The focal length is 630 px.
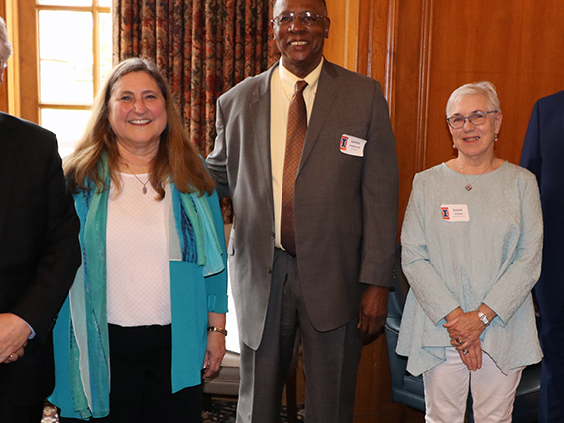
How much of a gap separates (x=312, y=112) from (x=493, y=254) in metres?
0.78

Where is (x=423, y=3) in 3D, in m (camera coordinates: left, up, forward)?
(-0.64, 0.94, 2.80)

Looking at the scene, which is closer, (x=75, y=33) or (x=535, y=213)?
(x=535, y=213)

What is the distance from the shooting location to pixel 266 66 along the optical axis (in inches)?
151

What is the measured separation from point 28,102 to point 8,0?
2.06 ft

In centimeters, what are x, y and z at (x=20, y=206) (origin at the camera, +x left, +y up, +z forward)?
(70, 1, 167)

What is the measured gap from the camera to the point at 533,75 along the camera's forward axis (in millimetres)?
2919

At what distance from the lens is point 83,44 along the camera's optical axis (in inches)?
158

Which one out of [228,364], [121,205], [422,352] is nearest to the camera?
[121,205]

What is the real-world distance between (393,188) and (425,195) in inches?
4.6

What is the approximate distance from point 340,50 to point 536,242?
4.52ft

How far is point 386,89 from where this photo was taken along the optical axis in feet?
9.29

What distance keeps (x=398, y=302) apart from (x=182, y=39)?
79.4 inches

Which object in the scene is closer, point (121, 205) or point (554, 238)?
point (121, 205)

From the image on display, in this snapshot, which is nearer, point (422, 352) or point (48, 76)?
point (422, 352)

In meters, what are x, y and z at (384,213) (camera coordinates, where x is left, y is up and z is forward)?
(-0.36, -0.01, 2.21)

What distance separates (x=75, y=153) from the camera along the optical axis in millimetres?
1927

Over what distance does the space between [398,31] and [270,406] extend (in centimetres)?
170

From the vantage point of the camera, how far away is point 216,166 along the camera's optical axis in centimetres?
244

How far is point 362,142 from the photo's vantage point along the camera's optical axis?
7.26 ft

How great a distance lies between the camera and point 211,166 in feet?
8.04

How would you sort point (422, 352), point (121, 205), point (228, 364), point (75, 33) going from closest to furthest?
point (121, 205) < point (422, 352) < point (228, 364) < point (75, 33)

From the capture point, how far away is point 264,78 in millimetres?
2336
